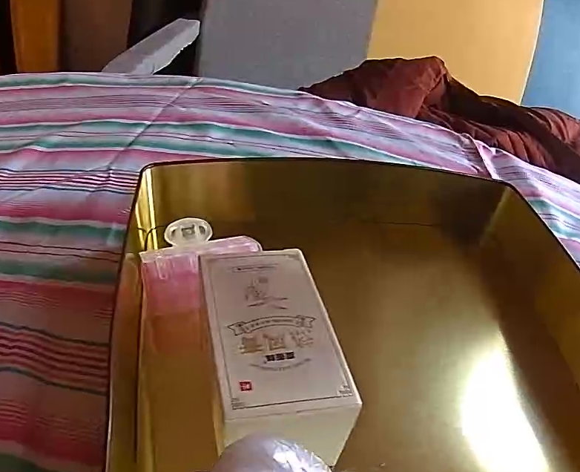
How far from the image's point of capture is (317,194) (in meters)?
0.324

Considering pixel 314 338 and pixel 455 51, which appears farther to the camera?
pixel 455 51

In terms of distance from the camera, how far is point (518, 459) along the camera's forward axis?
20.4 cm

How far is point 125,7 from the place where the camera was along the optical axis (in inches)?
46.89

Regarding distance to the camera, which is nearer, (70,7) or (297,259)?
(297,259)

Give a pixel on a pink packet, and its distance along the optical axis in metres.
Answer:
(169,290), 0.231 metres

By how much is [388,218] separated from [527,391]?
0.163 metres

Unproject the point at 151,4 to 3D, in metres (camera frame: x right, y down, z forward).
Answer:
(-0.325, -0.604, 1.010)

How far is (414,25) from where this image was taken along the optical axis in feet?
3.082

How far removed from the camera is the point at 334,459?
17.7 centimetres

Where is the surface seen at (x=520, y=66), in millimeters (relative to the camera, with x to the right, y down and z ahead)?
(533, -440, 943)

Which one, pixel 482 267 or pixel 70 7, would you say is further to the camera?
pixel 70 7

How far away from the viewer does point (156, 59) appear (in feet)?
2.458

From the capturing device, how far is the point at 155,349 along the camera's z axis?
231mm

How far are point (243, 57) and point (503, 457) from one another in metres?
0.996

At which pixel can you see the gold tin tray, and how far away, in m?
(432, 194), 0.336 m

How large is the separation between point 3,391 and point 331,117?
42.1 centimetres

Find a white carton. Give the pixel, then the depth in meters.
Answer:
[276, 343], 0.176 meters

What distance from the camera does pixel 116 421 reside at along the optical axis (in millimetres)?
147

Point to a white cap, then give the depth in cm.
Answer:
(189, 232), 26.8 cm

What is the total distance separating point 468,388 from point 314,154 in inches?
10.26
